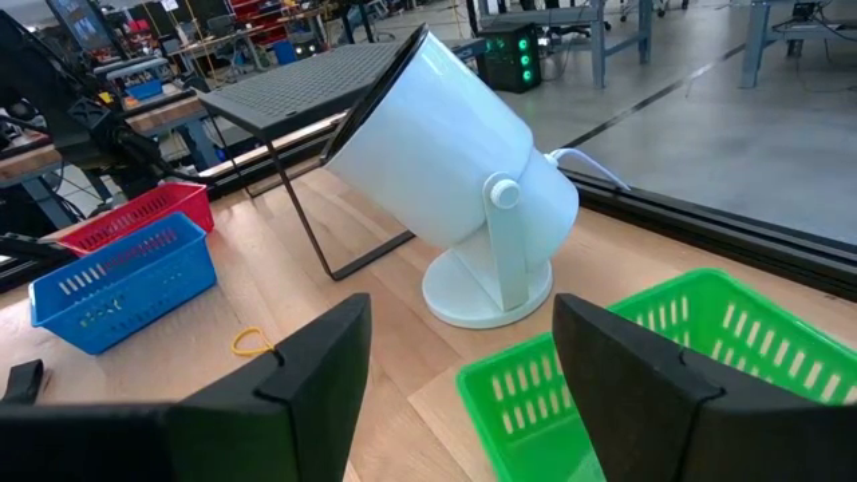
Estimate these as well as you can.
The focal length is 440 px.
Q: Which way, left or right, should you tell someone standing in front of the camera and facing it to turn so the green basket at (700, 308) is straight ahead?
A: Left.
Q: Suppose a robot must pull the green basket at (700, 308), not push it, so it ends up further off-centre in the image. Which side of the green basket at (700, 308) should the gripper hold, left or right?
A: Right.
